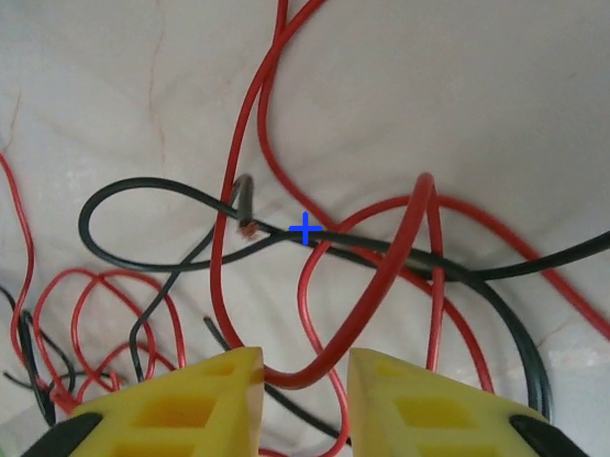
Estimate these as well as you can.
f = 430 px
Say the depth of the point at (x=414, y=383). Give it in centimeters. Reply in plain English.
7.5 cm, roughly.
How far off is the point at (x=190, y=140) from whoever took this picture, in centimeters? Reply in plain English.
Roughly 16.9 cm.
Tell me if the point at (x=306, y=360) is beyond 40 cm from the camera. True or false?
false
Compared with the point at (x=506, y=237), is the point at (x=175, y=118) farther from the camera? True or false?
true
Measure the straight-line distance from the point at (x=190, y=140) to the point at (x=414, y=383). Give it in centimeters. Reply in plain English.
Looks like 12.9 cm.
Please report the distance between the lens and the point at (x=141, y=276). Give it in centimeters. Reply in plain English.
21.1 cm from the camera.
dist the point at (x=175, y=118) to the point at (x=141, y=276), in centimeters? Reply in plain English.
Around 8.3 cm.
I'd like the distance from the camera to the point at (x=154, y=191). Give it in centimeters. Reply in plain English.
The depth is 19.0 cm.
